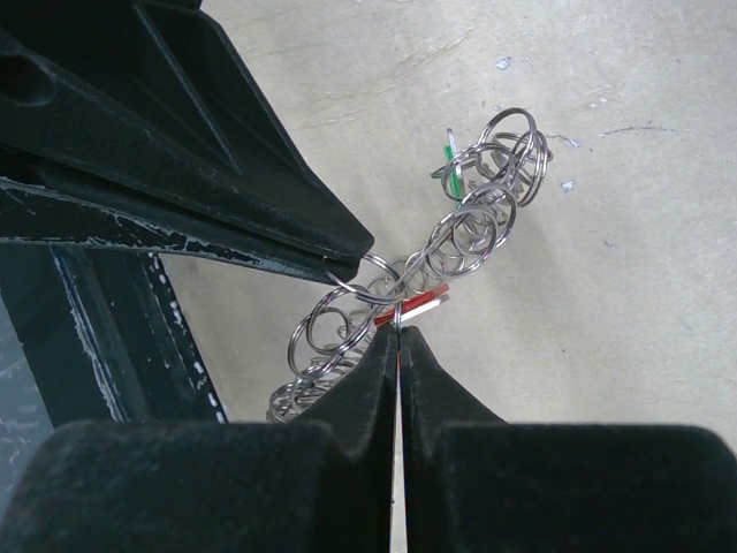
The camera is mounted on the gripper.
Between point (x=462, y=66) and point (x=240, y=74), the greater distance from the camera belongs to point (x=462, y=66).
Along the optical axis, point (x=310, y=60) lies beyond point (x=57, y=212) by 0.173 m.
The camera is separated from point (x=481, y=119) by 0.257 m.
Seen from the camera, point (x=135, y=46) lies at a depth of 0.122 m.
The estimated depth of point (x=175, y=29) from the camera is 0.133 m.
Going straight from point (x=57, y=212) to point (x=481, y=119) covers 0.206 m.
